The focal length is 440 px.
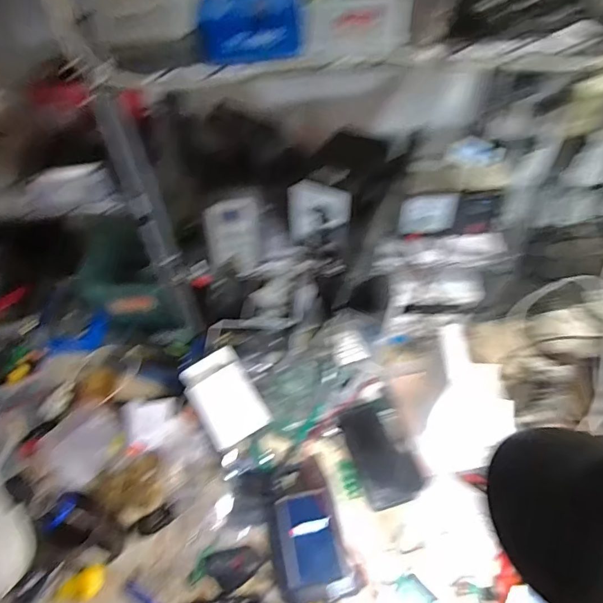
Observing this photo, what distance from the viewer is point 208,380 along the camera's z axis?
69.6cm

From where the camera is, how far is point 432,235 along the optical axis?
728 mm

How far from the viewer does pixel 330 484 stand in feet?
2.150

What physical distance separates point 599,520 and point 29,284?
90.6 cm

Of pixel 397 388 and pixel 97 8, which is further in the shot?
pixel 397 388

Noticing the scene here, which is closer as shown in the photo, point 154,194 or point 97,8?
point 97,8

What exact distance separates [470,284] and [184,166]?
1.753 feet

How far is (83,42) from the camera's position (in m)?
0.446

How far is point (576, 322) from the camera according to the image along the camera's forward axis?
2.471ft

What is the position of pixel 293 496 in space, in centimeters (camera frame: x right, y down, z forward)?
(-1.3, 28.3, 61.2)

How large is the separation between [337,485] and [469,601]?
0.221 metres

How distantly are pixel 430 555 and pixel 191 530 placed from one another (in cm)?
34.3

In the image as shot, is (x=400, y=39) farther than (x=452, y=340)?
No

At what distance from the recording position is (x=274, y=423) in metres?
0.703

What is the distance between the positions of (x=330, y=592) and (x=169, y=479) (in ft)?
0.938

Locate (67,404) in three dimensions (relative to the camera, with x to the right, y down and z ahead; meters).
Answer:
(-0.416, 0.185, 0.738)

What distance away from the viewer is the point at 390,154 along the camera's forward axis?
662mm

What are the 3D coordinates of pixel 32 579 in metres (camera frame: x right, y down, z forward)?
(-0.369, 0.382, 0.547)

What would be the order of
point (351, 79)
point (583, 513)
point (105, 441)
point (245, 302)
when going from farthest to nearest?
point (245, 302) → point (351, 79) → point (105, 441) → point (583, 513)

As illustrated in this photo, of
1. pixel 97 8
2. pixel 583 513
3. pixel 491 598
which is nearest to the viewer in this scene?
pixel 583 513

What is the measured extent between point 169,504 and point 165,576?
0.316ft

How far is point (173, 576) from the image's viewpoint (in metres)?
0.581

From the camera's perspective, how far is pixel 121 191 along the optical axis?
23.67 inches
